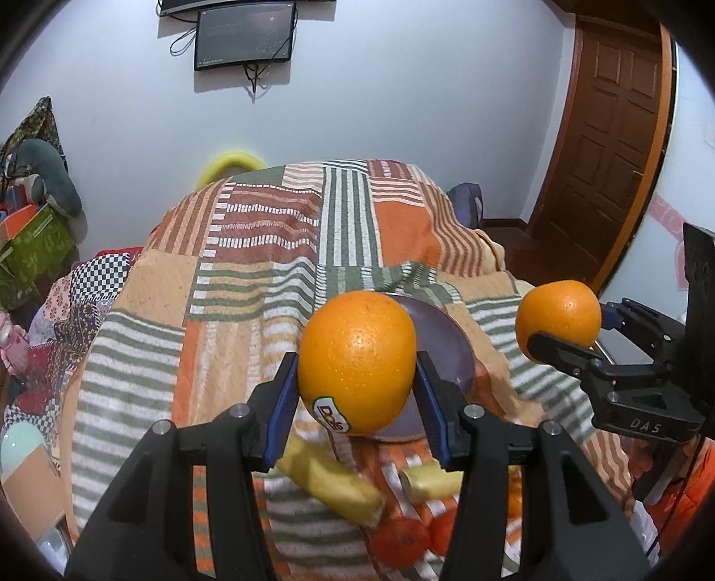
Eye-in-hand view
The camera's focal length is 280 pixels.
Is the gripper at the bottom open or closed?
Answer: The gripper is closed around an orange fruit.
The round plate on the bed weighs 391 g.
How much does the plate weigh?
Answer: 391 g
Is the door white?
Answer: No, it's brown.
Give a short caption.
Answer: Robot grippers holding oranges over a bed
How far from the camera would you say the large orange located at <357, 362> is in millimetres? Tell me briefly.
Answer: Estimated at 92 millimetres.
